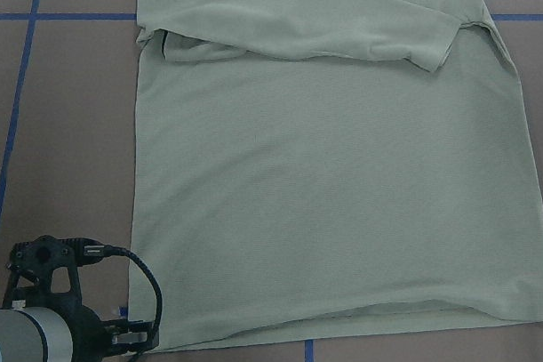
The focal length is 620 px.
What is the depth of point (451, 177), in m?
0.818
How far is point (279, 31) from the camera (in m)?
0.873
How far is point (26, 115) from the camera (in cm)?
84.0
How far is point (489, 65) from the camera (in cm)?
87.3
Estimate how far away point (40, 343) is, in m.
0.499
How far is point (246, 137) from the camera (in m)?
0.831
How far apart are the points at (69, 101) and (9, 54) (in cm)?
11.4
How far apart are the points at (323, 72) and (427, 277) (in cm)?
30.4
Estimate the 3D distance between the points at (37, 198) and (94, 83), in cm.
16.9
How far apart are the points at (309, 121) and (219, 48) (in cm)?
16.2
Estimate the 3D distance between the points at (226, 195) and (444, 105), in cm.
31.7
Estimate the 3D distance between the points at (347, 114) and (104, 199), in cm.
33.5
